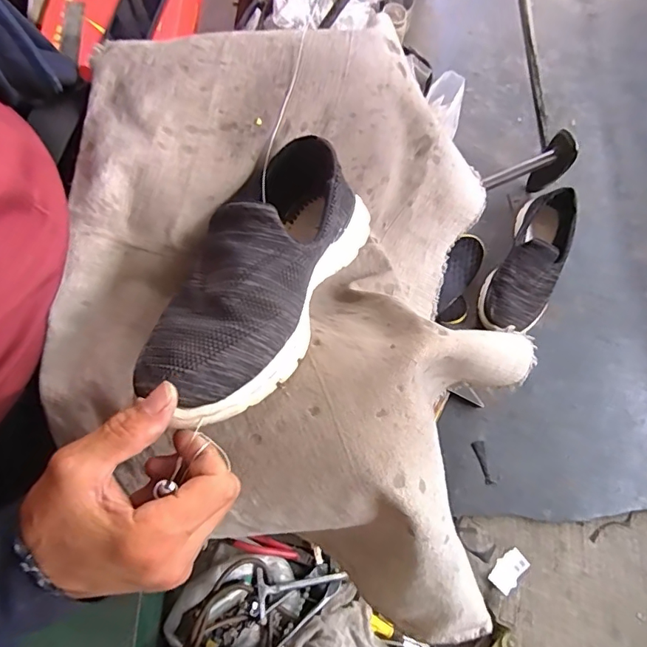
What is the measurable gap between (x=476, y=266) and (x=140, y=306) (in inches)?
22.14

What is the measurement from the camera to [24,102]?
38.4cm

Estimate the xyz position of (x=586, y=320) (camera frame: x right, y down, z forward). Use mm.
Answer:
(417, -5, 764)

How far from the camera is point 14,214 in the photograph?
0.29 meters

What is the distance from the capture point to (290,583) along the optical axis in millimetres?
627

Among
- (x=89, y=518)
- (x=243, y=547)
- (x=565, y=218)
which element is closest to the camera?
(x=89, y=518)

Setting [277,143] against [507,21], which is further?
[507,21]

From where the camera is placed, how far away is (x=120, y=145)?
365 millimetres

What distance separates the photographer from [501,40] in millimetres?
882

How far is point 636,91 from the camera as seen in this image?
0.86m

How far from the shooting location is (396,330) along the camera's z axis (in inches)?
14.31

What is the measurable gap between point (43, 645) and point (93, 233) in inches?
17.09

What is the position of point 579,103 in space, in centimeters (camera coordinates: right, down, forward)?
(45.2, -38.9, 84.9)

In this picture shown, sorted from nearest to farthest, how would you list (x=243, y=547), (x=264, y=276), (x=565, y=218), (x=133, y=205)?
(x=264, y=276), (x=133, y=205), (x=243, y=547), (x=565, y=218)

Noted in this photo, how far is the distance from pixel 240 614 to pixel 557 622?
43.2 centimetres

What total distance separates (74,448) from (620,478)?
0.74 m

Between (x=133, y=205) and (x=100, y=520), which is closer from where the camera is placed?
(x=100, y=520)

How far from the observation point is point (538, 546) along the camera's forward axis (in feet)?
2.25

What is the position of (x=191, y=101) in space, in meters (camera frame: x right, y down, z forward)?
(-0.107, -0.181, 0.392)

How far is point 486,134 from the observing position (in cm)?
85.1

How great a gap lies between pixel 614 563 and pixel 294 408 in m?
0.64

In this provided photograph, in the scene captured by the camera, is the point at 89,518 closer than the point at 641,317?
Yes

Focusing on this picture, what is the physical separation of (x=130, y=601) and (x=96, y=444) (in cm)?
36.3
